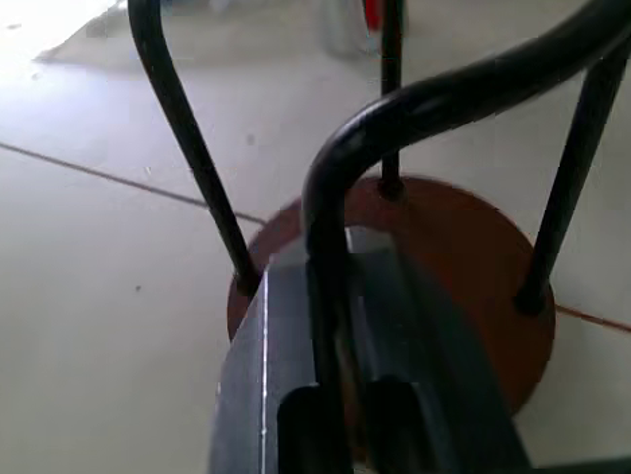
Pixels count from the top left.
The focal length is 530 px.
**How far from the camera would you say the surface at 129,469 is? [inches] No need to be exact.**
The camera is 6 in from the surface at 129,469.

**Which lies at a shorter distance from the camera: the surface at 377,113 or the surface at 315,104?**
Pretty sure it's the surface at 377,113.

**Depth ordering question: the surface at 545,61 in front of the surface at 299,45 relative to the camera?**
yes

**The surface at 31,147 vs the surface at 567,418: is the first one farther from the camera?**
yes

**Any idea how far the surface at 315,104 is from the surface at 299,45? [inches] No need to be exact.**
approx 2 in

